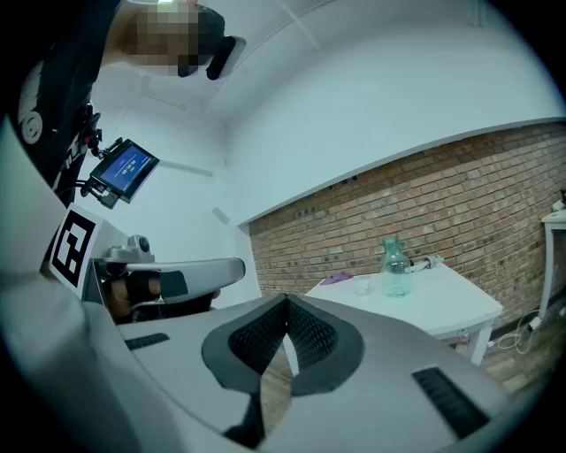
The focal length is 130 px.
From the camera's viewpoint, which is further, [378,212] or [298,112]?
[298,112]

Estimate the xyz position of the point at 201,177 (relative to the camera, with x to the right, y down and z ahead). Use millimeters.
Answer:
(-1036, -620, 1427)

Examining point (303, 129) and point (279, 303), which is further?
point (303, 129)

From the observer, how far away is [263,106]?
1297 mm

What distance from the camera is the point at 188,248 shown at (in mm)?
1188

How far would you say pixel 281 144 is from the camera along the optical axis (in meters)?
1.10

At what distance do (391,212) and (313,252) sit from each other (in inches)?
25.25

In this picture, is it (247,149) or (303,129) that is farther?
(247,149)

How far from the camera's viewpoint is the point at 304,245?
3.694 feet

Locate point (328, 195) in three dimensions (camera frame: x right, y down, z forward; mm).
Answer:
(330, -247, 993)

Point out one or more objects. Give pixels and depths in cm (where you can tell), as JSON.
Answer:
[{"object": "green-tinted glass bottle", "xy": [395, 267]}, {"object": "white table", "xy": [441, 310]}, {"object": "purple cloth", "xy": [338, 279], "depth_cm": 85.3}, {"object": "small clear cup", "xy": [362, 285]}]

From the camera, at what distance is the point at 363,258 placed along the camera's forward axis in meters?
0.83

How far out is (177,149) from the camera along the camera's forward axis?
119.5cm

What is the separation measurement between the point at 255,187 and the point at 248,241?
0.67 metres

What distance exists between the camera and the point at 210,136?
157.6 centimetres

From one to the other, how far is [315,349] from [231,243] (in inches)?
61.57

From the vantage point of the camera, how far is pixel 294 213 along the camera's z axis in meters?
1.19

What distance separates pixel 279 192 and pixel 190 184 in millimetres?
1075
